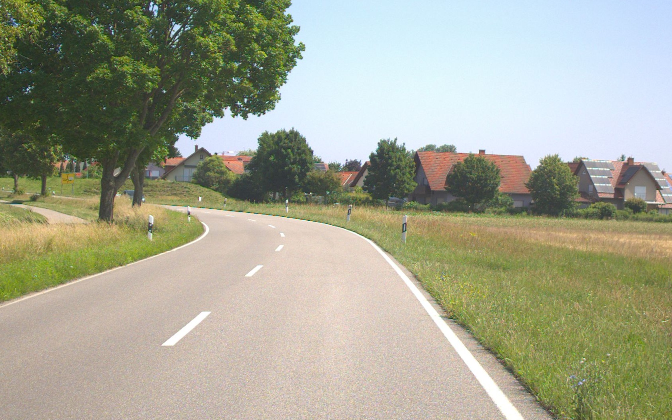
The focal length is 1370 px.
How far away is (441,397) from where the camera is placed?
10.5m

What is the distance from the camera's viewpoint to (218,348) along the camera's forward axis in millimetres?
13614

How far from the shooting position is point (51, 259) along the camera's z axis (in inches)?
972

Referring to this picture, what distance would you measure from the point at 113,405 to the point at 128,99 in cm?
3559

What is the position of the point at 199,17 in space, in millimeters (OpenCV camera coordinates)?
(-5088, -7125, 51011)

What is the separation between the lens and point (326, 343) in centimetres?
1396

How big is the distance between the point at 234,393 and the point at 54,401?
1347 mm

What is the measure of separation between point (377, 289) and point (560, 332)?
27.2 feet

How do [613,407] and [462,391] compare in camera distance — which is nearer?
[613,407]

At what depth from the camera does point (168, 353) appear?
13114 millimetres

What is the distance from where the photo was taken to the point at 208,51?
150ft

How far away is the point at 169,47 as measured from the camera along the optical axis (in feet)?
149

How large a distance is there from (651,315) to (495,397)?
6818mm

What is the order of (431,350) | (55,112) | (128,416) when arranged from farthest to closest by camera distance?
1. (55,112)
2. (431,350)
3. (128,416)

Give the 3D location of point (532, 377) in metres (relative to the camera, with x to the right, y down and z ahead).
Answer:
(1.58, 1.34, 11.05)

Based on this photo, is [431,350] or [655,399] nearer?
[655,399]

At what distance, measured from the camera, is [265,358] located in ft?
41.9

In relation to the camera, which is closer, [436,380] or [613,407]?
[613,407]

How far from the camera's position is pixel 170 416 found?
949 centimetres

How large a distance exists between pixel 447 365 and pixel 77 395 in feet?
11.8

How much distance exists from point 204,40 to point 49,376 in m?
35.8

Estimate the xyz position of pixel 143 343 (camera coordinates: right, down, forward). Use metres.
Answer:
(-1.97, 1.35, 14.03)

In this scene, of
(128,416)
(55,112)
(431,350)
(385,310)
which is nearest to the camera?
(128,416)
